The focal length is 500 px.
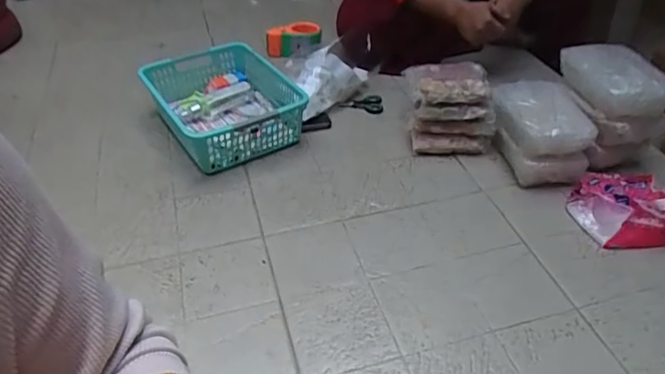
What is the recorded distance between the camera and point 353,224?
840 millimetres

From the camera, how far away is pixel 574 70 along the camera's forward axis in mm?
894

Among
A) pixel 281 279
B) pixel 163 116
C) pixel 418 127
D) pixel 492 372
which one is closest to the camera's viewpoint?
pixel 492 372

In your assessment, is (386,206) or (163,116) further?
(163,116)

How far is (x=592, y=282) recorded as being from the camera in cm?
73.2

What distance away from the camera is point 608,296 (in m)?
0.712

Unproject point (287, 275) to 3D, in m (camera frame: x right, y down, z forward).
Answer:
(-0.068, 0.133, 0.744)

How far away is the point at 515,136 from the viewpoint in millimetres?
906

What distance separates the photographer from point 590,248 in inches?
30.74

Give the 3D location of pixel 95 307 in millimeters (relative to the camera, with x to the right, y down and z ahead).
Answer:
(-127, 65, 267)

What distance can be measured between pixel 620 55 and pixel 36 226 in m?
0.971

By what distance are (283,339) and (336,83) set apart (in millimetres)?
618

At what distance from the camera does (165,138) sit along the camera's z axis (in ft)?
3.390

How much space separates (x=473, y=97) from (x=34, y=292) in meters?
0.815

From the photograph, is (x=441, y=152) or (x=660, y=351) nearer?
(x=660, y=351)

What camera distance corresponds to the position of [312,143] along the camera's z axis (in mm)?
1035

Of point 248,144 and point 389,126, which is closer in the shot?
point 248,144

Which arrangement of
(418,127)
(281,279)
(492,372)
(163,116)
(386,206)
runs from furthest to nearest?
(163,116) → (418,127) → (386,206) → (281,279) → (492,372)

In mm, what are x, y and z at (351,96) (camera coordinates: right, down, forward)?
(43, -202, 1124)

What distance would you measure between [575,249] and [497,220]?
12.9 cm

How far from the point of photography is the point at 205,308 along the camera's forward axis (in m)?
0.703

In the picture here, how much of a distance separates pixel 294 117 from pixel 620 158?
0.610 meters

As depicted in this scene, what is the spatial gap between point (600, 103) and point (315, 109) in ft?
1.720
